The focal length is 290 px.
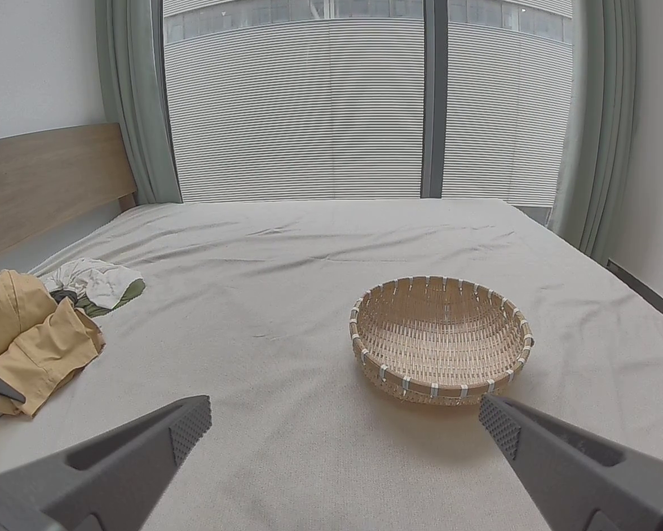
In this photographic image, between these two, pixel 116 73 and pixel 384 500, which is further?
pixel 116 73

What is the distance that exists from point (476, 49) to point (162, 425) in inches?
61.23

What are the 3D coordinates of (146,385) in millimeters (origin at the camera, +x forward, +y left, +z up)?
(413, 300, -195)

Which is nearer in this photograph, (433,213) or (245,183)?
(433,213)

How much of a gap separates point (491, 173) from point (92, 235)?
1850 mm

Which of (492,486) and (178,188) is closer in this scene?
(492,486)

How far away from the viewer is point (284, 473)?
29.4 centimetres

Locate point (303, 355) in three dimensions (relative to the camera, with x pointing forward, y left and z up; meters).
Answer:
(0.470, 0.047, -0.146)

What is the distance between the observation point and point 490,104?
1.13 meters

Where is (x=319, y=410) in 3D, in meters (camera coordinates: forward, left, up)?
(0.370, 0.017, -0.194)

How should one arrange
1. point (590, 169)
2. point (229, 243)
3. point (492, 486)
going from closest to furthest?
point (492, 486)
point (229, 243)
point (590, 169)

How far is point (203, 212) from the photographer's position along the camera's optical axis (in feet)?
4.13

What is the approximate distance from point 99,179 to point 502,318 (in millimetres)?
1672

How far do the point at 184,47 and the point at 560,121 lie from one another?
76.90 inches

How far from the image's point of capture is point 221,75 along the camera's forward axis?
4.153 feet

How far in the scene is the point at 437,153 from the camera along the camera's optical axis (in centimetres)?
126.4

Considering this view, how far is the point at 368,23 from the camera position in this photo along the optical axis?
112.2 centimetres

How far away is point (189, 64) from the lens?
124.5 centimetres

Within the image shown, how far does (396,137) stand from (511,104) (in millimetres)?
584

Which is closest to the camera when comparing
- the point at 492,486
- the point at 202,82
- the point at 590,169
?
the point at 492,486

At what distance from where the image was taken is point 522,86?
1059 millimetres

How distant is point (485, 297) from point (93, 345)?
0.74m

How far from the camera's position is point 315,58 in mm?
1212
